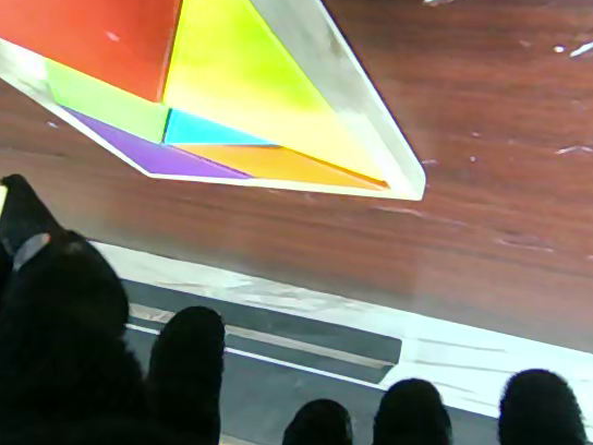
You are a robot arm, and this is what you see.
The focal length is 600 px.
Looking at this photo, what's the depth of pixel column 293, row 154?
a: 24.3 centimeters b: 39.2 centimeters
a
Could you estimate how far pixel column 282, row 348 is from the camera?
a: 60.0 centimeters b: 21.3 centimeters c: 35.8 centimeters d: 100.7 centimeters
a
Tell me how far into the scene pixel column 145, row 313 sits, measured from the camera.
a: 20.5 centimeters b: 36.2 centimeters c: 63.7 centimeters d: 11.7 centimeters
c
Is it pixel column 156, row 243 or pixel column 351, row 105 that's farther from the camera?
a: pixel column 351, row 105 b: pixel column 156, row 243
b
